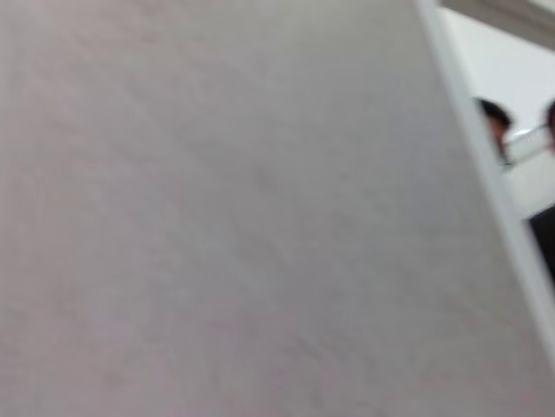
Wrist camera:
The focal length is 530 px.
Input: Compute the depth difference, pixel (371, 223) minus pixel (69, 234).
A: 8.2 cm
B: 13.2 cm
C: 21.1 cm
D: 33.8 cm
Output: C
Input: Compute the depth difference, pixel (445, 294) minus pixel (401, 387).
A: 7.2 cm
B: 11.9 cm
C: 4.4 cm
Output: B
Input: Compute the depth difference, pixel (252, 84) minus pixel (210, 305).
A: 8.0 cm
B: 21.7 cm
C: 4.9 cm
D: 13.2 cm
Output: D
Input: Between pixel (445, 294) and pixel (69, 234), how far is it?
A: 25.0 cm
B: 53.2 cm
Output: B
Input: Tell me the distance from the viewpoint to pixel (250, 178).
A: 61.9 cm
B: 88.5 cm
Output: A
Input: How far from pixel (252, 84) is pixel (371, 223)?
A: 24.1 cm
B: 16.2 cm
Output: A
